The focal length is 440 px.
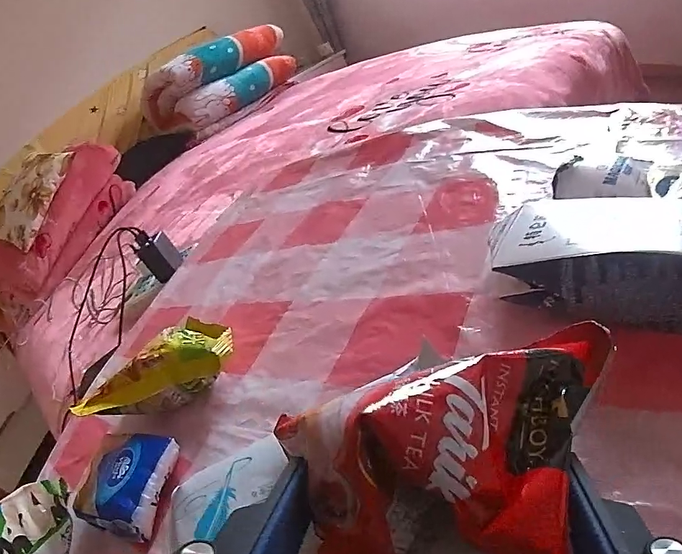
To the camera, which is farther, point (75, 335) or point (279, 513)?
point (75, 335)

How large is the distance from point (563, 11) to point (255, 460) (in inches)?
101.44

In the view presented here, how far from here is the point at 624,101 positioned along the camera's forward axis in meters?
0.989

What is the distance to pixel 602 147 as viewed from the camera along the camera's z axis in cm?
25.2

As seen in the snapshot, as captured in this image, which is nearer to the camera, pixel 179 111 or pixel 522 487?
pixel 522 487

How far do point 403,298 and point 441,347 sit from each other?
4.4 cm

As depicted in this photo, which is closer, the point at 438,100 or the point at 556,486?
the point at 556,486

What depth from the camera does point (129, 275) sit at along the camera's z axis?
0.884 m

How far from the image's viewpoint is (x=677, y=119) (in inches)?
9.63

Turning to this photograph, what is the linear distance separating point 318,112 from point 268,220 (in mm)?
890

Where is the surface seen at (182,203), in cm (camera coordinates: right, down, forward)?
(-42.2, -20.2, 111.2)

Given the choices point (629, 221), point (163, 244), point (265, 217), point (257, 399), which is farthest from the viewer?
point (163, 244)

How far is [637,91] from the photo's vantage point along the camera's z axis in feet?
3.677

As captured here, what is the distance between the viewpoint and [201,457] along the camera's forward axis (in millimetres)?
197

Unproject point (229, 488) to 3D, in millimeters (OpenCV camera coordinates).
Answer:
(-42, 71, 141)

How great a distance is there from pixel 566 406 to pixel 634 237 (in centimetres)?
8.2

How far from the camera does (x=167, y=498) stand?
18.6 cm

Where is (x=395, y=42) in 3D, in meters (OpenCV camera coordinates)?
(0.268, -1.538, 2.601)

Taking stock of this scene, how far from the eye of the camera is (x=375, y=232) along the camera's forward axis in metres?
0.281

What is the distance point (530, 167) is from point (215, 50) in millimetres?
2019

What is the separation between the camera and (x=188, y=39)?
2.247 meters

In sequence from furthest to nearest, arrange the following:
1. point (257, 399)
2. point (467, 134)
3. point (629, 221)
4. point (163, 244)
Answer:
point (163, 244) > point (467, 134) > point (257, 399) > point (629, 221)
